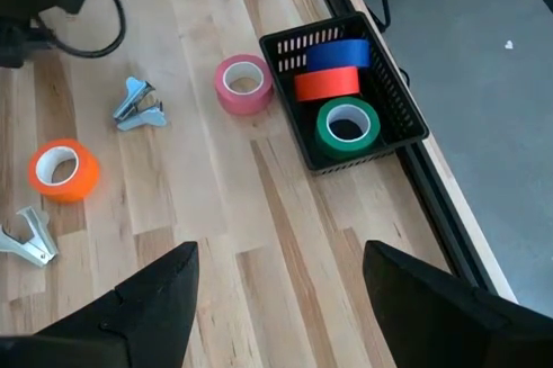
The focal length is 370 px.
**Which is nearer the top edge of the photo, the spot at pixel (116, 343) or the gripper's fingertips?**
the gripper's fingertips

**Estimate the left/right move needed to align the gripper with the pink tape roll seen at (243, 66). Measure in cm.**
left 1.9 centimeters

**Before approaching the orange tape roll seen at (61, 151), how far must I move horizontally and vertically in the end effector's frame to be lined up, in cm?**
left 20.3 centimeters and down 3.4 centimeters

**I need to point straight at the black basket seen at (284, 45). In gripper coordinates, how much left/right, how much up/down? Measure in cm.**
right 2.3 centimeters and up 6.6 centimeters

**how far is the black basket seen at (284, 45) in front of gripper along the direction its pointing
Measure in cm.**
approx. 31.1 centimeters

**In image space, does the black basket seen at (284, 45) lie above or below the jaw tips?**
above

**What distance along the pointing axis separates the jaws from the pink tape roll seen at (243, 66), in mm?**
approx. 322 millimeters

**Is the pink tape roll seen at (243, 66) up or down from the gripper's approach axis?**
up

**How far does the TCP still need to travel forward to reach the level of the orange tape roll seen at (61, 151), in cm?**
approx. 26.1 centimeters

